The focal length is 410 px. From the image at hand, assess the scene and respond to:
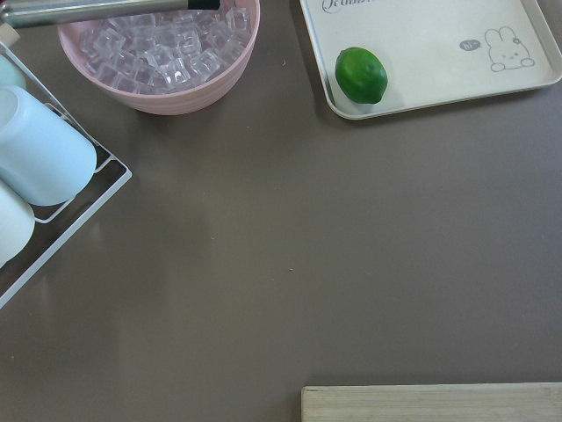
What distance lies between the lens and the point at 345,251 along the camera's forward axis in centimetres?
43.9

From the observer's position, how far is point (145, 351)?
0.403 metres

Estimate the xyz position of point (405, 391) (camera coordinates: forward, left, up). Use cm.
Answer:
(38.8, -11.8, -16.9)

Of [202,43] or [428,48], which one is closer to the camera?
[202,43]

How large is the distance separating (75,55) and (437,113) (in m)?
0.403

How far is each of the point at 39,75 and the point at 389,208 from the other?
1.444 ft

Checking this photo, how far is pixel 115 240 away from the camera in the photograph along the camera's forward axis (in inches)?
17.05

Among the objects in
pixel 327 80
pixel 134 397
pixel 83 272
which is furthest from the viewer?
pixel 327 80

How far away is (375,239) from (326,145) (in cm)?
12.2

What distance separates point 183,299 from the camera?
0.418m

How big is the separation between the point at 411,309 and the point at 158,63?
36.5 centimetres

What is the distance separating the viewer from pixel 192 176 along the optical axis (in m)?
0.457

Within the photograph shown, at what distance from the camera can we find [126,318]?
411 mm

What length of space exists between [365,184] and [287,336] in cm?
18.7

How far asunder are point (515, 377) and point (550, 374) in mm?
36

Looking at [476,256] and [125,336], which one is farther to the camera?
[476,256]

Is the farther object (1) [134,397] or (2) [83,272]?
(2) [83,272]

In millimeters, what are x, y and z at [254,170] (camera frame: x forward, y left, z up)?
(462, 31, 49)

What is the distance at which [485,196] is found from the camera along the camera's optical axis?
0.464 meters

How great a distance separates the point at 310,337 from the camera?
0.413 m

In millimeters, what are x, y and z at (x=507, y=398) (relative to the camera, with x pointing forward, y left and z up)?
(390, -216, -178)

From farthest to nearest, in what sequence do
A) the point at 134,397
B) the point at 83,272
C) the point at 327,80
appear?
1. the point at 327,80
2. the point at 83,272
3. the point at 134,397

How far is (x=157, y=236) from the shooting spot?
436 mm
